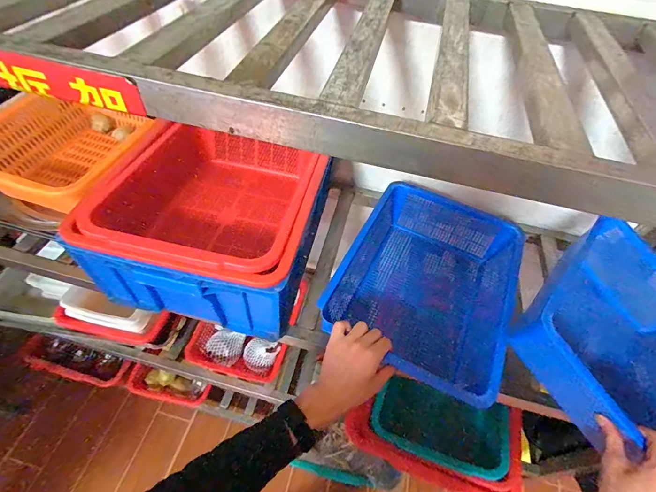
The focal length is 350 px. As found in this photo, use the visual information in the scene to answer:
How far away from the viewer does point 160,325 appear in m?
0.998

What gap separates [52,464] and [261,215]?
1.299 m

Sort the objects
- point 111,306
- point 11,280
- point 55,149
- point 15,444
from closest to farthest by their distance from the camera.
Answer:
point 55,149 < point 111,306 < point 11,280 < point 15,444

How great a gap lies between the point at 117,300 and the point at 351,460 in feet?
3.060

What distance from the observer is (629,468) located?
424 millimetres

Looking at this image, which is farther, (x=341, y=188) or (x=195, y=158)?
(x=341, y=188)

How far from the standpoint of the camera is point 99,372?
1303 millimetres

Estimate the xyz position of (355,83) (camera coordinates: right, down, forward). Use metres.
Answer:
(0.026, -0.154, 0.329)

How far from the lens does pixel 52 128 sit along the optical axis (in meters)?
0.738

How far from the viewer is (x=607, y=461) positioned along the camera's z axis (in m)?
0.434

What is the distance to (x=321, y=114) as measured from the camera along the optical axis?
0.288m

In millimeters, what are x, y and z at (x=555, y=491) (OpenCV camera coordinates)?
(910, 979, 1387)

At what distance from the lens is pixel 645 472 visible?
1.348 ft

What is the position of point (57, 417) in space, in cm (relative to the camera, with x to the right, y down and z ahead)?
(-98.3, 62.3, 126.5)

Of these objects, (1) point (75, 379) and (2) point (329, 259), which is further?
(1) point (75, 379)

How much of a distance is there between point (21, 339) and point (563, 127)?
1.602 metres

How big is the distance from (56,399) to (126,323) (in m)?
0.626

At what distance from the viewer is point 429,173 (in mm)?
301

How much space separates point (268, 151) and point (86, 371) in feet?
3.700

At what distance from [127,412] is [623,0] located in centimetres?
180.4

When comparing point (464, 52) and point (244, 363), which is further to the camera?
point (244, 363)

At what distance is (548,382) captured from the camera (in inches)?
24.69

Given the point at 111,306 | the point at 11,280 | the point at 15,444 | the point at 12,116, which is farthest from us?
the point at 15,444
